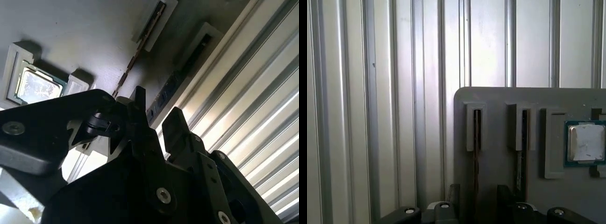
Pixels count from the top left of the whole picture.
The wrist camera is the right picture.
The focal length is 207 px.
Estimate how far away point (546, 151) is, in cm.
16.5
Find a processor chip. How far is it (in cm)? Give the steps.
Pixel: (585, 143)
Opposite edges: (585, 164), (586, 121)
Size in the image = √((586 − 585)² + (164 − 121)²) = 43 px
Physical size ≈ 3.5 cm
Distance = focal length × physical size ÷ size in the image = 207 × 3.5 ÷ 43 = 16.8 cm
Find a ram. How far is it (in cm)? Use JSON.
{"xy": [475, 141], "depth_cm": 15.0}
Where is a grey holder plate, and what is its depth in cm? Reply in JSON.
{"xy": [501, 109], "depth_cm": 16.8}
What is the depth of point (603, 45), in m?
0.18
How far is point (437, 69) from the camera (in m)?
0.17
